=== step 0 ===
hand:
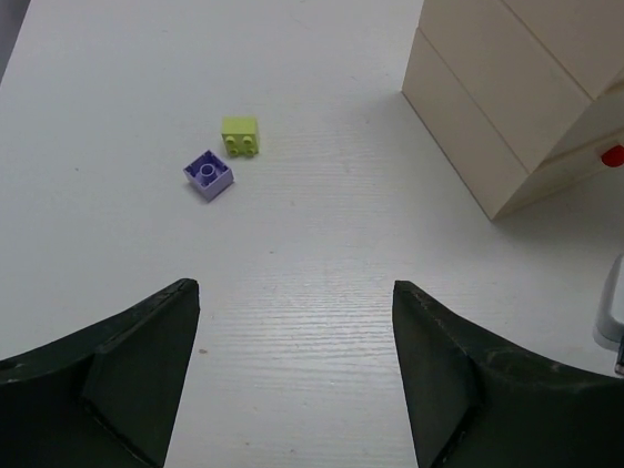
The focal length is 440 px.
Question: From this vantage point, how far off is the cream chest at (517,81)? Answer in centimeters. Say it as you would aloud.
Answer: Twenty-nine centimetres.

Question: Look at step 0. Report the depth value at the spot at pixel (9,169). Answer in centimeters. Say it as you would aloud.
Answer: Forty-three centimetres.

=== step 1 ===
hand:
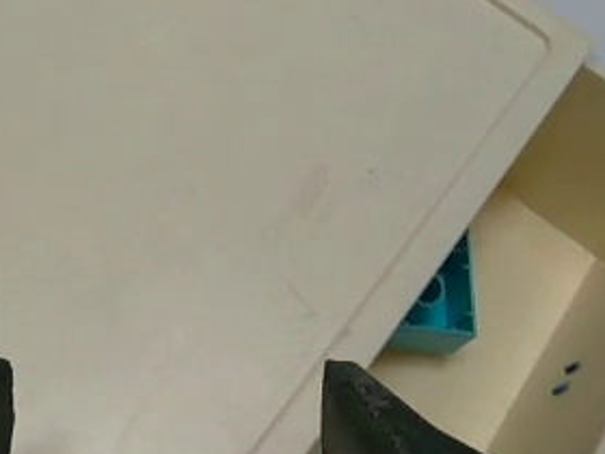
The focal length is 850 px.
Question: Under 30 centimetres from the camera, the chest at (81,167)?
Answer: Yes.

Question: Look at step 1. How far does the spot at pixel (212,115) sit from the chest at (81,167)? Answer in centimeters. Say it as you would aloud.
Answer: Four centimetres.

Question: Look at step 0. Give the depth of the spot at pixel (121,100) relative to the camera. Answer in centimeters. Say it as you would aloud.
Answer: Forty-six centimetres.

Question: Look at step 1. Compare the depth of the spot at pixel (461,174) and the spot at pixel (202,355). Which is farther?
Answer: The spot at pixel (461,174).

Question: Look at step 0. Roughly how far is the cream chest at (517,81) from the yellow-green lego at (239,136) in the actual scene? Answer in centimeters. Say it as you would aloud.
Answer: Twenty-four centimetres.

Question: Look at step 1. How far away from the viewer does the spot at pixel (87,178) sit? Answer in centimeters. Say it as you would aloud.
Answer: Twenty-one centimetres.

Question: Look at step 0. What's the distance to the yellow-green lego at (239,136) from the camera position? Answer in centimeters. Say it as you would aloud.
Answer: Forty-one centimetres.

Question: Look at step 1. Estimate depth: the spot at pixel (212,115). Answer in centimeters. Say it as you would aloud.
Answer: Twenty-two centimetres.

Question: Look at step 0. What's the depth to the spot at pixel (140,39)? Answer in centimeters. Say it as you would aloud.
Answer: Fifty centimetres.

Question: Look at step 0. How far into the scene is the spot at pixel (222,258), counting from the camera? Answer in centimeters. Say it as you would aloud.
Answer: Thirty-nine centimetres.

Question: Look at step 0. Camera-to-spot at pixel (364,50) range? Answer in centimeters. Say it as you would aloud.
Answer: Forty-nine centimetres.

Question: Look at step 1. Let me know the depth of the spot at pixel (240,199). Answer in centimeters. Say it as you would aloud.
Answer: Twenty-one centimetres.

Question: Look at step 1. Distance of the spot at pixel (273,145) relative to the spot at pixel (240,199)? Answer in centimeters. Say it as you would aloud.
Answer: Two centimetres.

